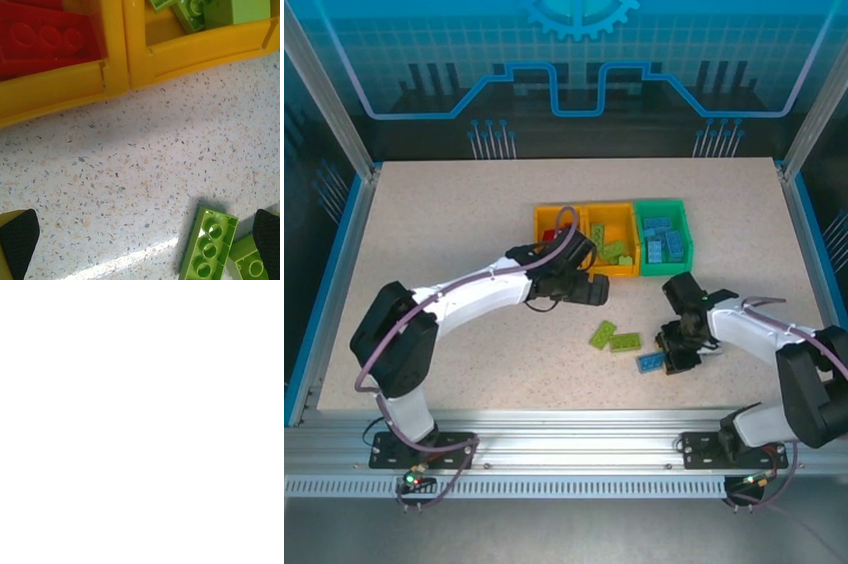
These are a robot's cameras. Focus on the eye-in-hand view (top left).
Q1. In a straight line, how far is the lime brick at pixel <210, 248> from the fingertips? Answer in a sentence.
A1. The separation between the fingertips and the lime brick at pixel <210, 248> measures 120 mm.

